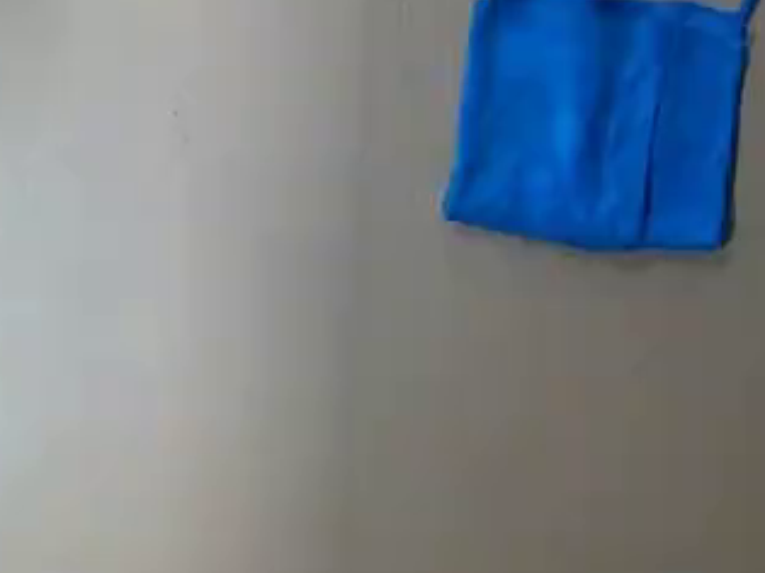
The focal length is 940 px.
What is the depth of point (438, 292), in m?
0.59
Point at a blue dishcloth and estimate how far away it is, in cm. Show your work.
Pixel: (601, 100)
Edge pixels: (468, 62), (739, 103)
Span in the image = √((739 − 468)² + (103 − 62)²) = 274 px
Actual span ≈ 16.7 cm
Depth = focal length × actual span / span in the image = 940 × 16.7 / 274 = 57.3 cm
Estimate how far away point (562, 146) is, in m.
0.57
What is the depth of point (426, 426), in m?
0.61
